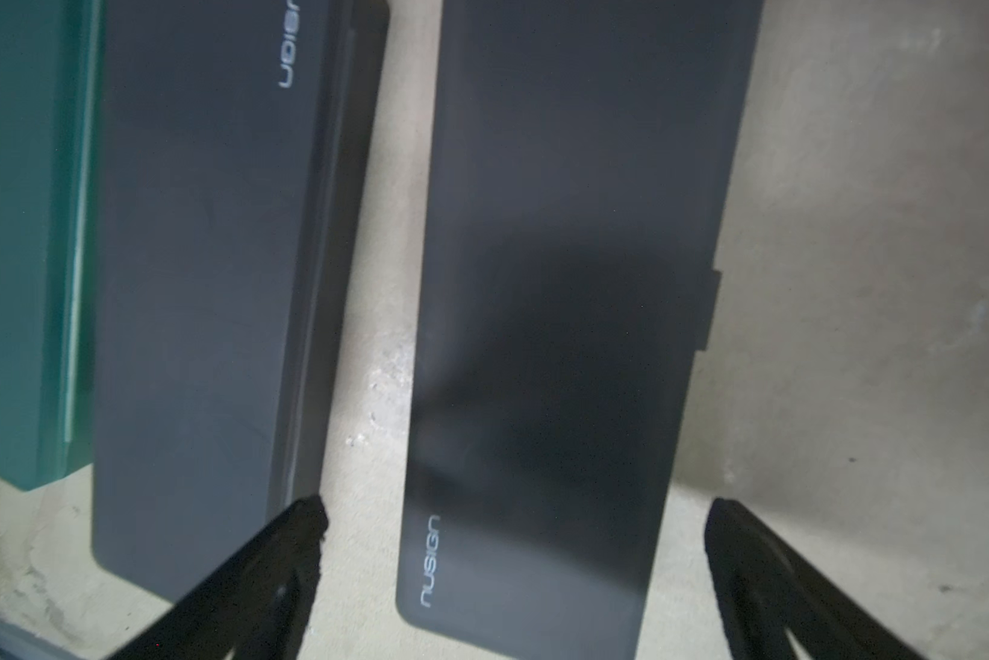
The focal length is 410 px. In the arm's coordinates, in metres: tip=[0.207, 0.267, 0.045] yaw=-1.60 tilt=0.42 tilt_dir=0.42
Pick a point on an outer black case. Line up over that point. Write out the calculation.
Outer black case: pixel (234, 156)
Going straight down, the gripper lands at: (525, 499)
Gap right in the picture ~ -0.082 m
Gap up in the picture ~ 0.085 m
Picture right, in the arm's axes = (cos(yaw), sin(yaw)) = (cos(-1.60), sin(-1.60)) = (-0.029, -1.000)
Picture up, in the arm's axes = (-sin(yaw), cos(yaw)) = (1.000, -0.029)
Move = gap right * picture right + gap up * picture up = -0.082 * (-0.029, -1.000) + 0.085 * (1.000, -0.029) = (0.087, 0.080) m
Target = tip + move = (0.207, 0.267) + (0.087, 0.080) = (0.294, 0.347) m
Distance to move = sqrt(0.087**2 + 0.080**2) = 0.118 m
Lined up before the move (within 0.02 m)? 0.118 >= 0.02, so no
